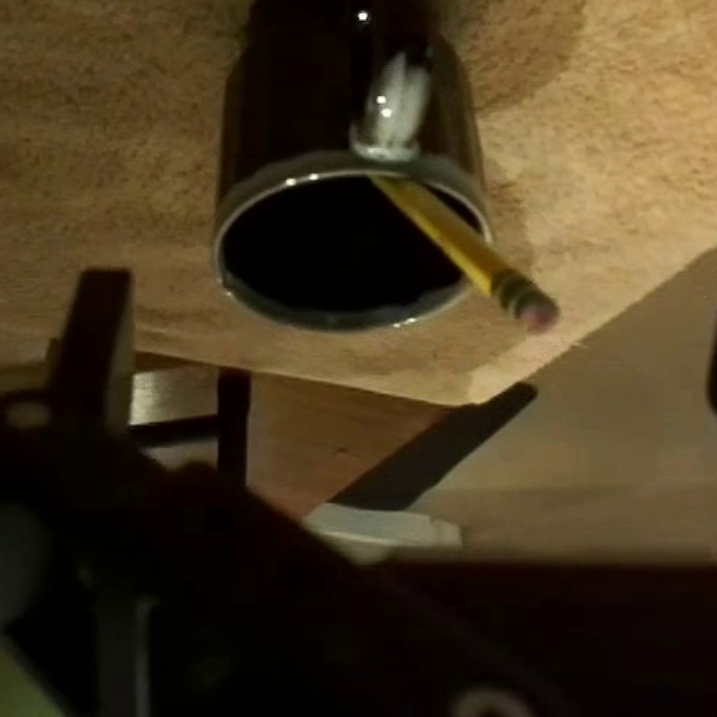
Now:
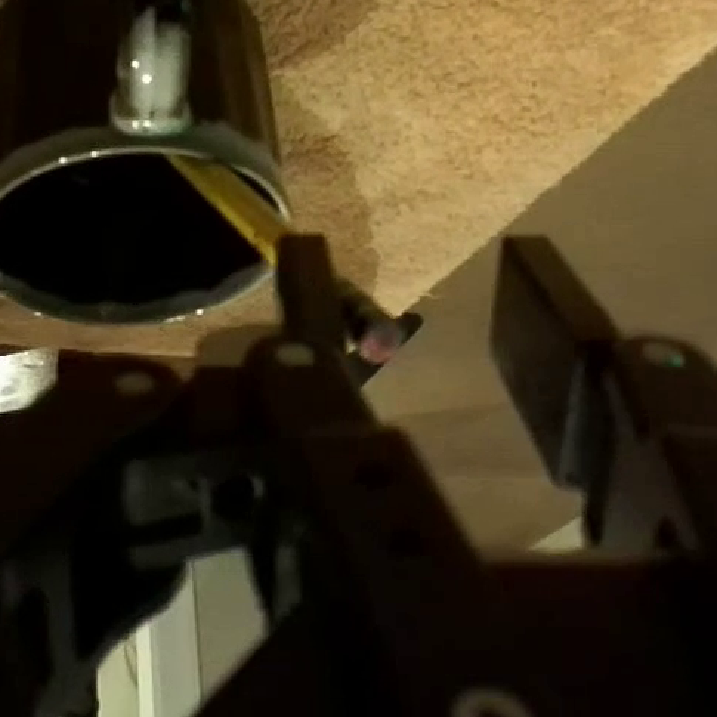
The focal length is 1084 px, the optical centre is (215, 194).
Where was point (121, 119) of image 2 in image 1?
[361, 145]
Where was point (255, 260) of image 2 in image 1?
[453, 281]
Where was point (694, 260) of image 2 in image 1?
out of view
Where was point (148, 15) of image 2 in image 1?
[399, 59]
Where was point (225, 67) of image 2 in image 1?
[446, 109]
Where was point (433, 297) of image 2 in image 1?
[548, 368]
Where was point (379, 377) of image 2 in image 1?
[485, 445]
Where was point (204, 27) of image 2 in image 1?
[440, 72]
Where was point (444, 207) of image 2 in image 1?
[606, 259]
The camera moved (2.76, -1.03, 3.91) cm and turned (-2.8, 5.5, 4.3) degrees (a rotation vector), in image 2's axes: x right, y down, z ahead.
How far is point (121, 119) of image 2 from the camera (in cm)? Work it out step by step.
In image 1: (361, 145)
Lens distortion: small
With the camera's turn undone = (361, 145) rotated by (2.8, -5.5, -4.3) degrees = (250, 85)
Disparity in x = 250 - 121 = 129 px
Pixels from centre = 250 - 215 = 35 px
Depth = (focal length * move right - pixels from centre * move ahead) / disparity = (1084 * 2.76 - 35 * 3.91) / 129 = (2991.84 - 136.85) / 129 = 2854.99 / 129 = 22.1 cm
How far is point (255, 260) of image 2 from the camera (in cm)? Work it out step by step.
In image 1: (453, 281)
Lens distortion: small
With the camera's turn undone = (453, 281) rotated by (2.8, -5.5, -4.3) degrees = (349, 213)
Disparity in x = 349 - 255 = 94 px
Pixels from centre = 349 - 215 = 134 px
Depth = (focal length * move right - pixels from centre * move ahead) / disparity = (1084 * 2.76 - 134 * 3.91) / 94 = (2991.84 - 523.94) / 94 = 2467.9 / 94 = 26.3 cm
